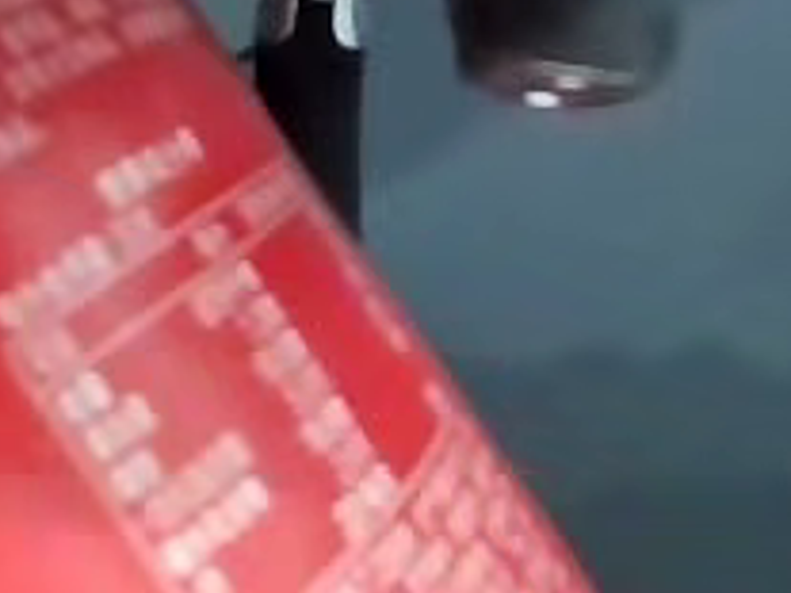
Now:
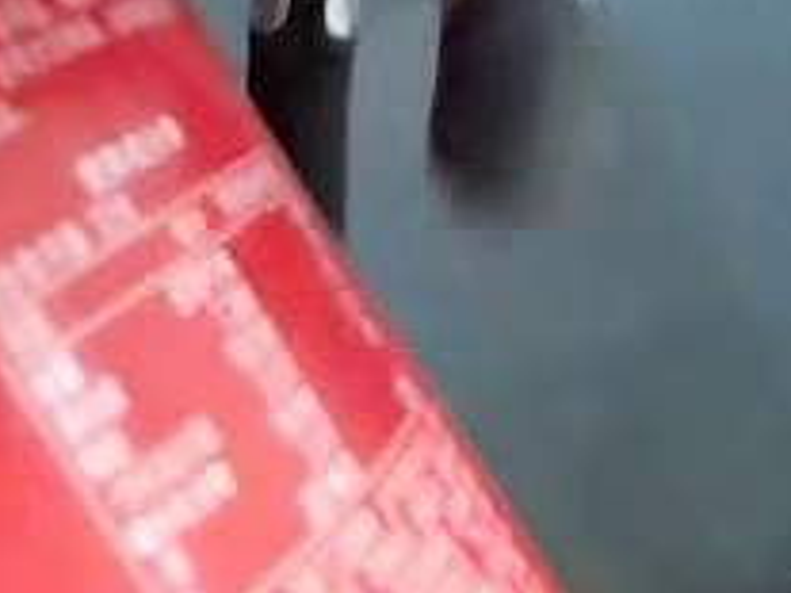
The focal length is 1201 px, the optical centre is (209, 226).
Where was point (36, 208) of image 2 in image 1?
moved
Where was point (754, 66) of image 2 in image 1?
out of view
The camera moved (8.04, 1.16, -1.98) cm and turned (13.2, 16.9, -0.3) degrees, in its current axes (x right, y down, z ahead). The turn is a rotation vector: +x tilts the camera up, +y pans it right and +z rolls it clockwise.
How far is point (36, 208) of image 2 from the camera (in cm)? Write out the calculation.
In image 1: it moved, so can't triangulate
Depth ~ 8.5 cm
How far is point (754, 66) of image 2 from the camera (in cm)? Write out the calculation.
In image 1: out of view, so can't triangulate
Depth ~ 33.7 cm
